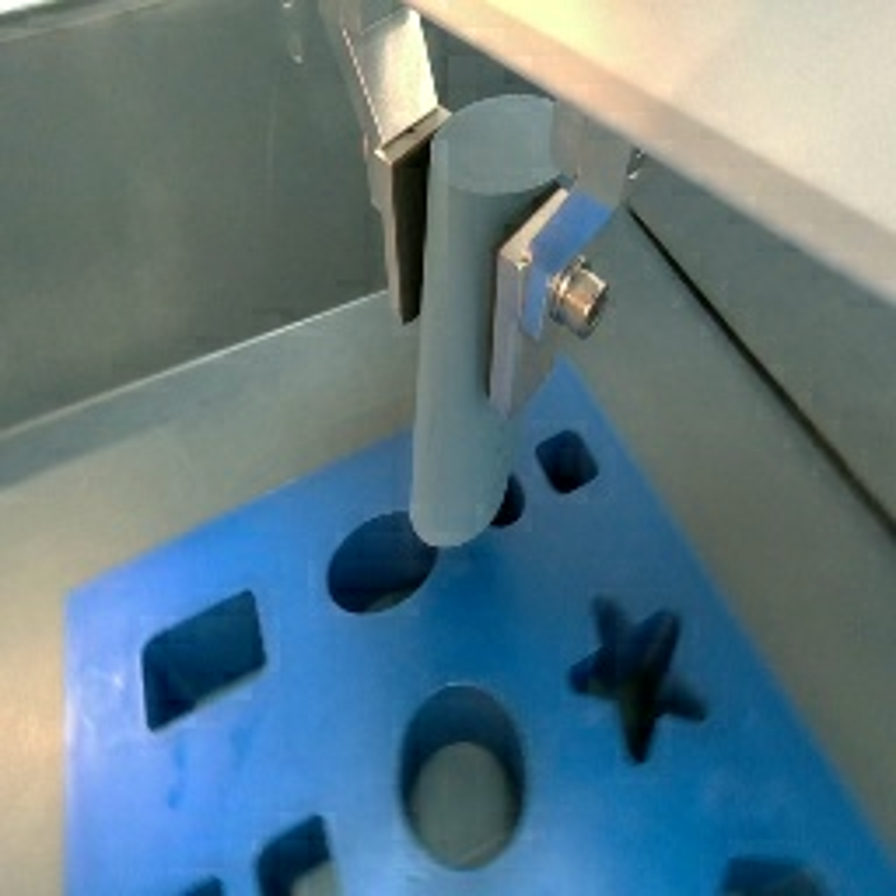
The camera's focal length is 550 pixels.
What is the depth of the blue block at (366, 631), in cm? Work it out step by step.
Real size: about 24.7 cm
Edge pixels: (68, 631), (740, 631)
Size in the image = 740 - 68 = 672 px
Depth = focal length * real size / size in the image = 550 * 24.7 / 672 = 20.2 cm
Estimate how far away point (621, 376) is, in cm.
32.3
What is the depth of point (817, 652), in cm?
24.0
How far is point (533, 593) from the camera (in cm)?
20.4
